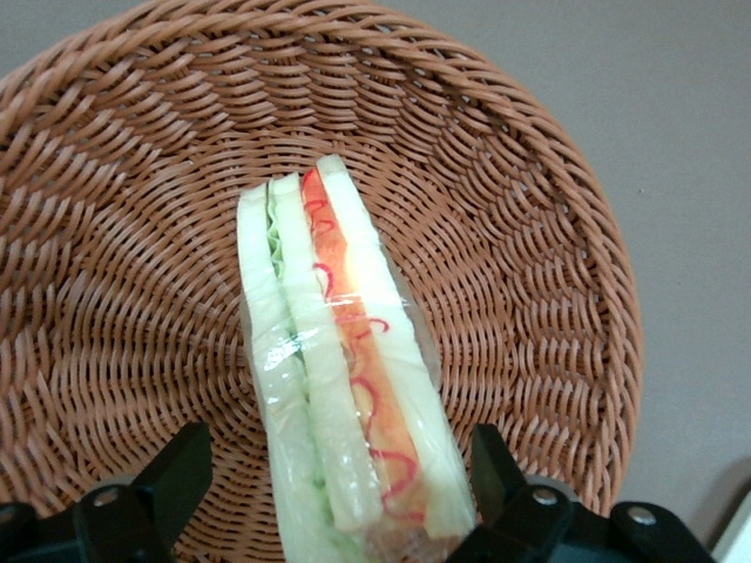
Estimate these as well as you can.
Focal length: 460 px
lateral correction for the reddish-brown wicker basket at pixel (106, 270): Left.
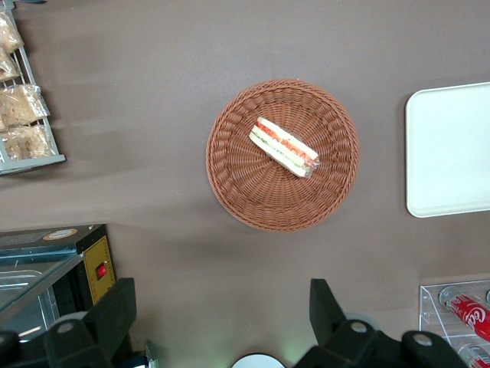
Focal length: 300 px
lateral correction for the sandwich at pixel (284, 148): Right.
